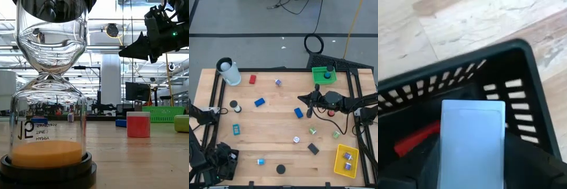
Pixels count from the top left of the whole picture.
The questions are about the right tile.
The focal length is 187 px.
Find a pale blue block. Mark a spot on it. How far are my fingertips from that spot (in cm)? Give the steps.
Where the fingertips would meet: pixel (468, 138), depth ≈ 11.0 cm
Pale blue block: pixel (471, 143), depth ≈ 9.4 cm
Ahead = object depth − fingertip depth = 9.4 − 11.0 = -1.6 cm
Right of the fingertips ≈ 0.0 cm
Down from the fingertips ≈ 0.0 cm
Straight-line distance = √(ahead² + right² + down²) = √((-1.6)² + 0.0² + 0.0²) = 1.6 cm
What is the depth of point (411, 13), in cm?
12.9
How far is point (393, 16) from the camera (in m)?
0.127
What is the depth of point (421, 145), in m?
0.085
